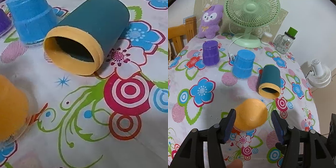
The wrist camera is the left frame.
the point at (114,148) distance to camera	5.7in
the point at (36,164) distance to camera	5.9in
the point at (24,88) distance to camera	8.5in
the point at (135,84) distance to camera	7.3in
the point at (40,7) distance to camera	9.3in
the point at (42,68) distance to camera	9.1in
